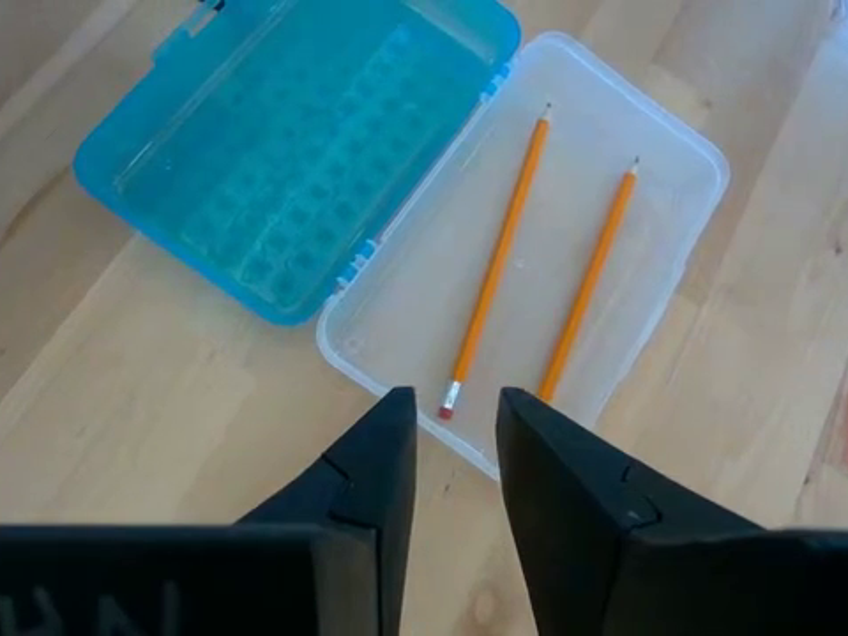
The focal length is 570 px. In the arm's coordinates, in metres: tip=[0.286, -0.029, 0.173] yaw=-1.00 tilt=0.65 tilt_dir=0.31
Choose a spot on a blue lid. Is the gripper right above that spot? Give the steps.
Blue lid: pixel (292, 159)
Spot straight below the gripper: (354, 461)
Error right in the image ≈ -0.038 m
Error up in the image ≈ 0.156 m
Image right, in the arm's axes = (cos(yaw), sin(yaw)) = (cos(-1.00), sin(-1.00)) = (0.540, -0.841)
Image up, in the arm's axes = (-sin(yaw), cos(yaw)) = (0.841, 0.540)
Move = error right × image right + error up × image up = -0.038 × (0.540, -0.841) + 0.156 × (0.841, 0.540) = (0.111, 0.116) m
Target = tip + move = (0.286, -0.029) + (0.111, 0.116) = (0.397, 0.087) m
Distance to move = √(0.111² + 0.116²) = 0.161 m
Lined up (within 0.02 m)? 0.161 ≥ 0.02, so no
